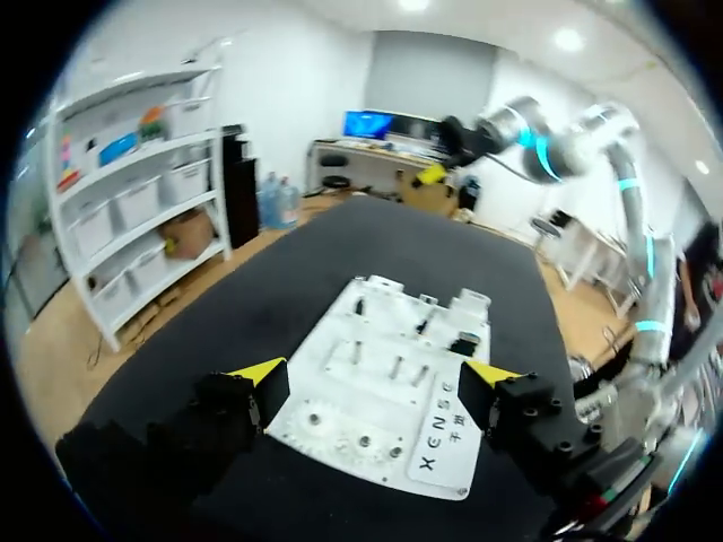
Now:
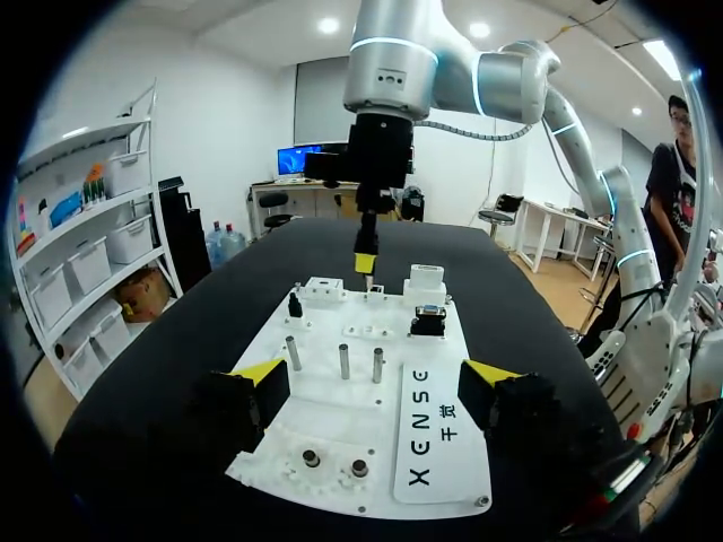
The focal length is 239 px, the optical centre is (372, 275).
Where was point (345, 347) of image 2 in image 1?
[401, 359]
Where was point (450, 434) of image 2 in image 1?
[456, 437]
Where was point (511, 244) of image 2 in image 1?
[552, 256]
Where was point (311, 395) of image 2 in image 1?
[363, 387]
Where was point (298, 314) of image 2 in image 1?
[360, 312]
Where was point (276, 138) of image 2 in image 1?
[344, 99]
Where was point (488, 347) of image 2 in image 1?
hidden
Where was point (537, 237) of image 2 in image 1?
[579, 257]
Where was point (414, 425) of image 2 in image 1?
[433, 424]
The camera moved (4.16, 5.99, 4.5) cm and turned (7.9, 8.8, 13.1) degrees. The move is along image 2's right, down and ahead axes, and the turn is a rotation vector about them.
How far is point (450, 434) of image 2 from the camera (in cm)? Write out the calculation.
Match in image 1: (456, 437)
Lens distortion: too large to triangulate
Depth ≈ 15.6 cm
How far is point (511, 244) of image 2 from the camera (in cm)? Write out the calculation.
Match in image 1: (552, 256)
Lens distortion: too large to triangulate
Depth ≈ 289.4 cm
